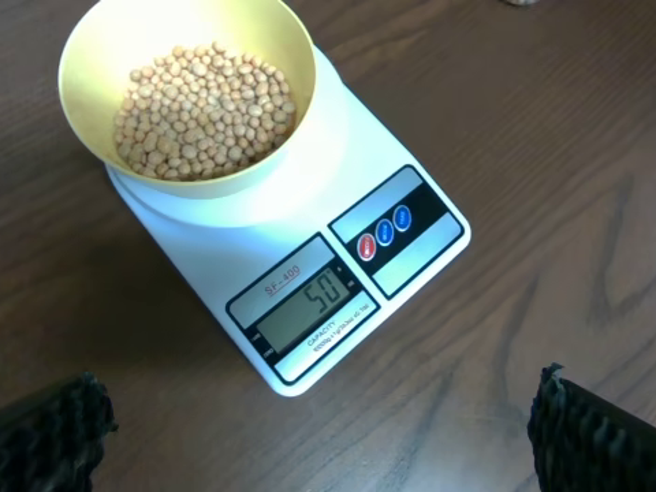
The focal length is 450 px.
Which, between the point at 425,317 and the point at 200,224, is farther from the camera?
the point at 425,317

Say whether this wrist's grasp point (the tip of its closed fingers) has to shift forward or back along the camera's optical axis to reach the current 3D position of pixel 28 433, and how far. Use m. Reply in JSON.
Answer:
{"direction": "back", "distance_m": 0.024}

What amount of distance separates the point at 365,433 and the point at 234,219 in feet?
0.451

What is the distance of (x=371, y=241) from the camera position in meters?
0.259

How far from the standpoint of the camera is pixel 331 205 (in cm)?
25.9

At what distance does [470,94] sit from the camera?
32.4 centimetres

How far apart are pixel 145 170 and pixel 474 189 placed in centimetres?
20.6

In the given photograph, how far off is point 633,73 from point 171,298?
38.3cm

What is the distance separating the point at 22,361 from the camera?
0.234 meters

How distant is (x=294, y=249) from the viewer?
0.249 m

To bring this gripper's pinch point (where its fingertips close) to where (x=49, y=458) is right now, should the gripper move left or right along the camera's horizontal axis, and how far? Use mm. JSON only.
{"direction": "left", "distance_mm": 48}

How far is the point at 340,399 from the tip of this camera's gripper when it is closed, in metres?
0.160

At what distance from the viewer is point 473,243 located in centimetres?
28.6

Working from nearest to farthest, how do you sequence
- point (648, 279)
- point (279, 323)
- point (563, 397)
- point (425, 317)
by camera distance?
point (563, 397), point (279, 323), point (425, 317), point (648, 279)

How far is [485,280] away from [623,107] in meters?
0.189

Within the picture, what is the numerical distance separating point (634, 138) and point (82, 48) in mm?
365

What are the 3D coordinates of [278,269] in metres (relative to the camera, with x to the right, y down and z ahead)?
(-0.027, 0.013, 0.244)

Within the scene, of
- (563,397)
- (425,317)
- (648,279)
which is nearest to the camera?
(563,397)

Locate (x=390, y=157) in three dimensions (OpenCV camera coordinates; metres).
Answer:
(0.038, -0.054, 0.275)

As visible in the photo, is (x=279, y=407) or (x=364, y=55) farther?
(x=364, y=55)

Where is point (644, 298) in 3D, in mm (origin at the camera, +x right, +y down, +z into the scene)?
(205, 34, 287)

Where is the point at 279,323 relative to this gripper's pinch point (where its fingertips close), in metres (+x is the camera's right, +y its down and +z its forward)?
(-0.025, 0.007, 0.143)

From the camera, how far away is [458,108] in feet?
1.047

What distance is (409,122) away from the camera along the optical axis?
1.018ft

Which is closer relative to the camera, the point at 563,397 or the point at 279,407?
the point at 563,397

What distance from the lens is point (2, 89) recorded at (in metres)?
0.284
